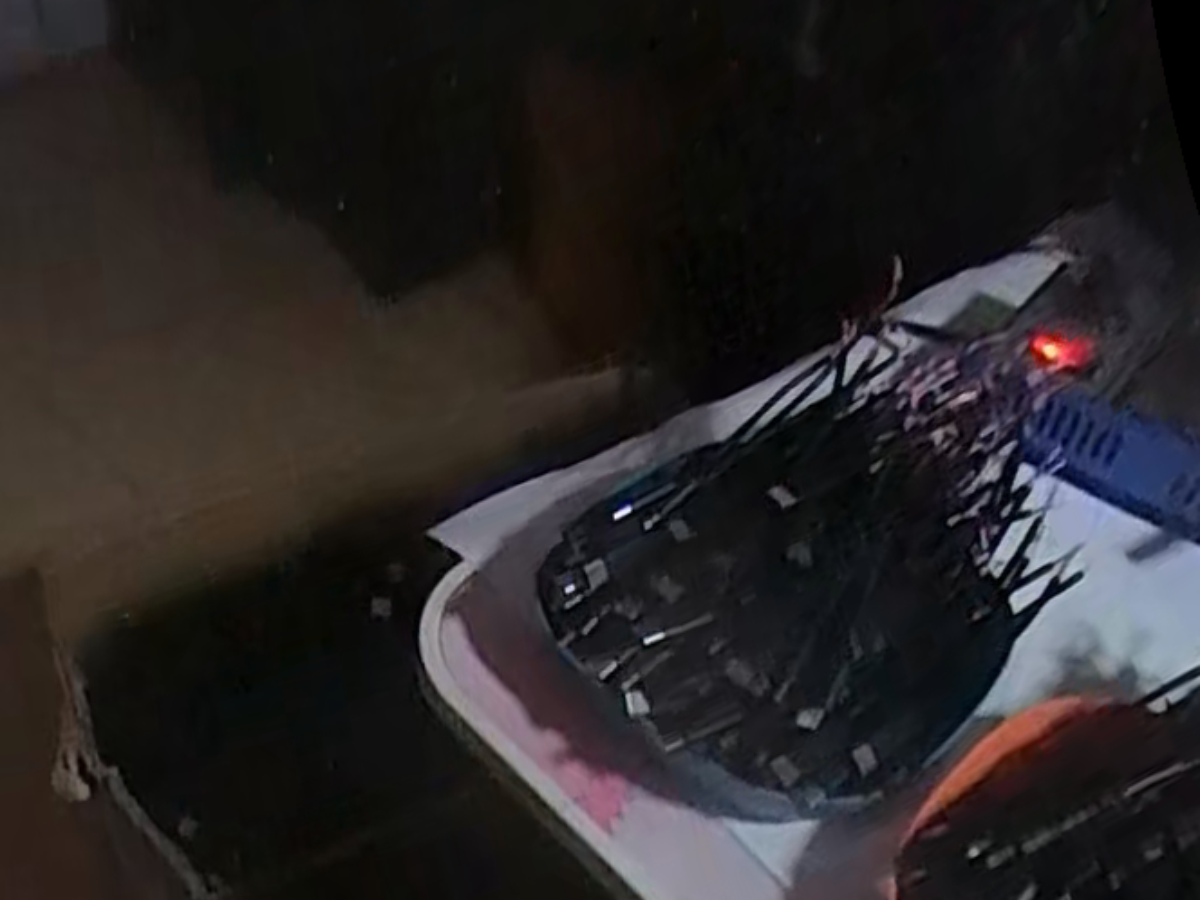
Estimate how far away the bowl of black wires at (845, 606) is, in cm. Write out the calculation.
Endpoints: (587, 676), (1048, 383)
True size ≈ 18.2 cm
Size in pixels = sqrt((1048 - 587)^2 + (676 - 383)^2) = 546 px
Focal length ≈ 1280 px
Distance = focal length * true size / size in pixels = 1280 * 18.2 / 546 = 42.7 cm
